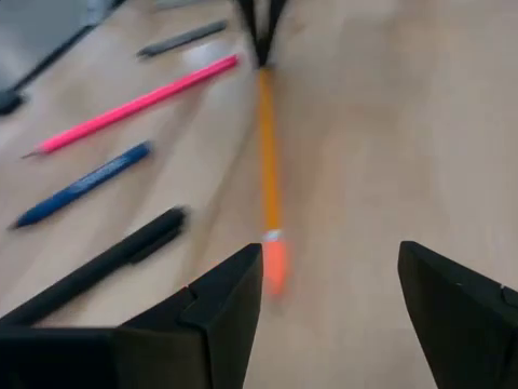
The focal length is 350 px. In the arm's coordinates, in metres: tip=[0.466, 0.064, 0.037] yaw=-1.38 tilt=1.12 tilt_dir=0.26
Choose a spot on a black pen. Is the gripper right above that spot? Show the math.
Black pen: pixel (100, 265)
Spot straight below the gripper: (338, 317)
Gap right in the picture ≈ -0.110 m
Gap up in the picture ≈ 0.027 m
Picture right, in the arm's axes = (cos(yaw), sin(yaw)) = (cos(-1.38), sin(-1.38)) = (0.190, -0.982)
Picture up, in the arm's axes = (-sin(yaw), cos(yaw)) = (0.982, 0.190)
Move = gap right × picture right + gap up × picture up = -0.110 × (0.190, -0.982) + 0.027 × (0.982, 0.190) = (0.006, 0.113) m
Target = tip + move = (0.466, 0.064) + (0.006, 0.113) = (0.472, 0.177) m
Distance to move = √(0.006² + 0.113²) = 0.113 m
Lined up (within 0.02 m)? 0.113 ≥ 0.02, so no
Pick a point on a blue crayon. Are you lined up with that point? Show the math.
Blue crayon: pixel (85, 185)
Spot straight below the gripper: (338, 317)
Gap right in the picture ≈ -0.142 m
Gap up in the picture ≈ 0.084 m
Picture right, in the arm's axes = (cos(yaw), sin(yaw)) = (cos(-1.38), sin(-1.38)) = (0.190, -0.982)
Picture up, in the arm's axes = (-sin(yaw), cos(yaw)) = (0.982, 0.190)
Move = gap right × picture right + gap up × picture up = -0.142 × (0.190, -0.982) + 0.084 × (0.982, 0.190) = (0.056, 0.155) m
Target = tip + move = (0.466, 0.064) + (0.056, 0.155) = (0.522, 0.219) m
Distance to move = √(0.056² + 0.155²) = 0.165 m
Lined up (within 0.02 m)? 0.165 ≥ 0.02, so no
